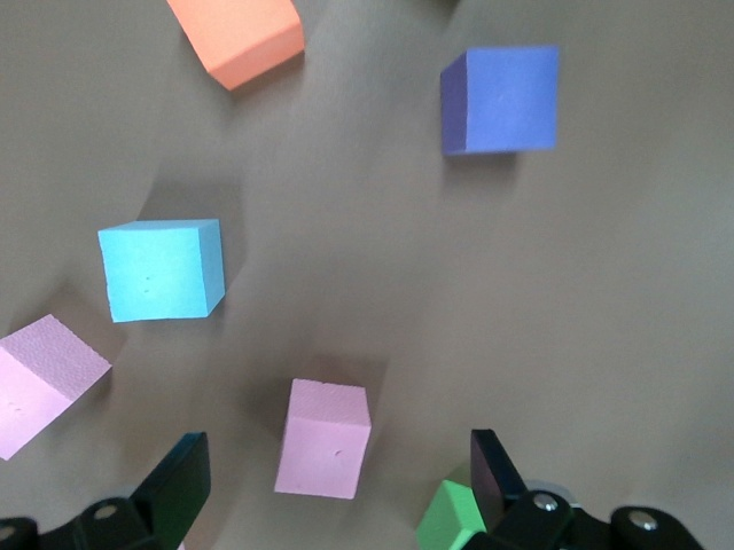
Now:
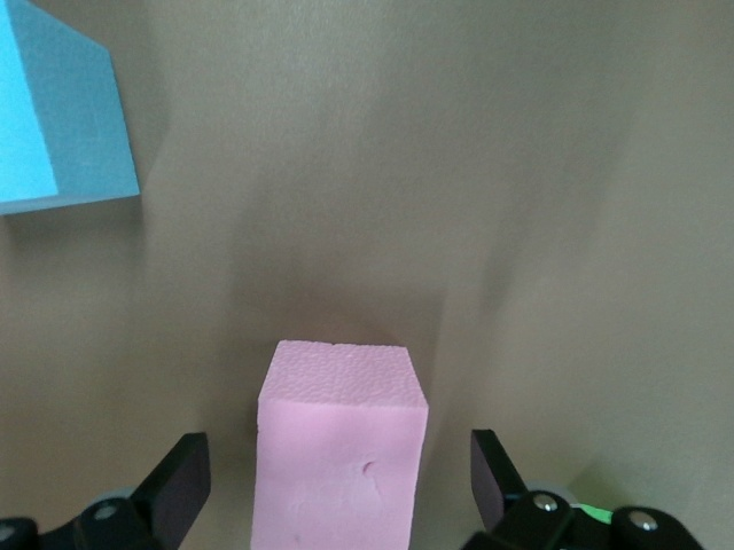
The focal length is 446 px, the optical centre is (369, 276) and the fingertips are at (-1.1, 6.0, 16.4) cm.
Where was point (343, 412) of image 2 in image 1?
[328, 426]
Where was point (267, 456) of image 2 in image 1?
[288, 444]
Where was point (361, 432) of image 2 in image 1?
[336, 436]
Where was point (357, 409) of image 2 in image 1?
[335, 425]
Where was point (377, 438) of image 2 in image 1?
[344, 439]
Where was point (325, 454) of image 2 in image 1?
[317, 445]
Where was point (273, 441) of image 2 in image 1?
[292, 437]
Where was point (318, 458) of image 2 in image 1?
[313, 447]
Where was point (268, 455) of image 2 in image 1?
[288, 444]
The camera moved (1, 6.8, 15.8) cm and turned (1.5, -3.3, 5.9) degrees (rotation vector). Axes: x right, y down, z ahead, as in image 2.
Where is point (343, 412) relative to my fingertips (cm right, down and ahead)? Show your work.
Match in image 1: (328, 426)
Lens distortion: small
Corrected for the turn = (328, 426) rotated by (-1.5, 3.3, -5.9) degrees = (370, 441)
Disparity in y = 441 - 412 = 29 px
Pixels from centre = 441 - 276 = 165 px
Depth = (focal length * move down - pixels from centre * move ahead) / disparity = (446 * 6.8 - 165 * 15.8) / 29 = (3032.8 - 2607) / 29 = 425.8 / 29 = 14.7 cm
Right of the camera = (x - centre x) * depth / focal length = (343 - 369) * 14.7 / 446 = -0.9 cm
Down from the camera = (y - centre y) * depth / focal length = (412 - 276) * 14.7 / 446 = 4.5 cm
Offset = (right, down, depth) - fingertips = (-0.9, 4.5, 14.7) - (-1.1, 6.0, 16.4) = (0.2, -1.5, -1.7) cm
Between the fingers? maybe
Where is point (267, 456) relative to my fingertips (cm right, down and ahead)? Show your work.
Match in image 1: (288, 444)
Lens distortion: small
Corrected for the turn = (288, 444) rotated by (-1.5, 3.3, -5.9) degrees = (332, 462)
Disparity in x = 332 - 267 = 65 px
Pixels from centre = 332 - 369 = -37 px
Depth = (focal length * move right - pixels from centre * move ahead) / disparity = (446 * 1 - (-37) * 15.8) / 65 = (446 - (-584.6)) / 65 = 1030.6 / 65 = 15.9 cm
Right of the camera = (x - centre x) * depth / focal length = (267 - 369) * 15.9 / 446 = -3.6 cm
Down from the camera = (y - centre y) * depth / focal length = (456 - 276) * 15.9 / 446 = 6.4 cm
Offset = (right, down, depth) - fingertips = (-3.6, 6.4, 15.9) - (-1.1, 6.0, 16.4) = (-2.5, 0.4, -0.5) cm
Between the fingers? maybe
